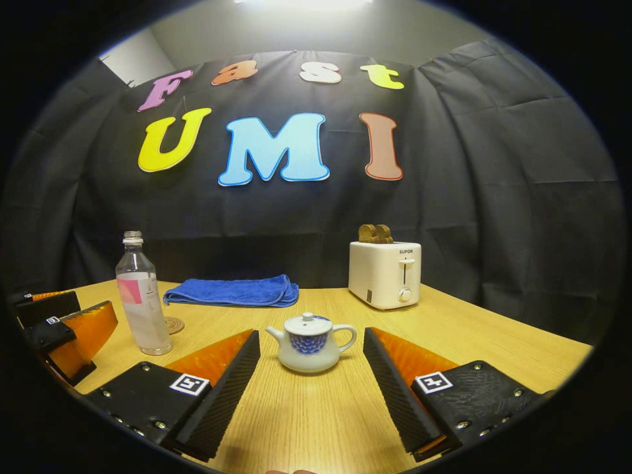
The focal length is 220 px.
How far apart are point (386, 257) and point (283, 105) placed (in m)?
0.700

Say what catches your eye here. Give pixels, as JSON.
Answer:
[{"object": "table", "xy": [480, 336]}]

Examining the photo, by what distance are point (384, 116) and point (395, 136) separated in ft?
0.370

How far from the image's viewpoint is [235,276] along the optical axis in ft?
2.062

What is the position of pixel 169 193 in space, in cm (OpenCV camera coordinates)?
(-50.3, -17.6, 58.6)

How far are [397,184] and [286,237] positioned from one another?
43.3cm

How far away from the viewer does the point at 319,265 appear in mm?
649

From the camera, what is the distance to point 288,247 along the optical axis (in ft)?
2.087

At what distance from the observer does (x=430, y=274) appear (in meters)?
0.663

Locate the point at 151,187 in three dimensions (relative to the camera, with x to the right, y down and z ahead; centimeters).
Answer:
(-59.4, -21.0, 57.1)

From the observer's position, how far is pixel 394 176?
677 millimetres

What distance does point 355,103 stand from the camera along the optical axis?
667mm

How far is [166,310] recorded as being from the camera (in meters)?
0.370

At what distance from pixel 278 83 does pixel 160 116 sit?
523mm

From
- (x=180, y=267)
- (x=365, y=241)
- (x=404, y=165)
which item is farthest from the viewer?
(x=404, y=165)

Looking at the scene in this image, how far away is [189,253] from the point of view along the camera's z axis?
1.991 feet

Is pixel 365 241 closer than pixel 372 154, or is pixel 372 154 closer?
pixel 365 241

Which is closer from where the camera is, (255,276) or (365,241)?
(365,241)
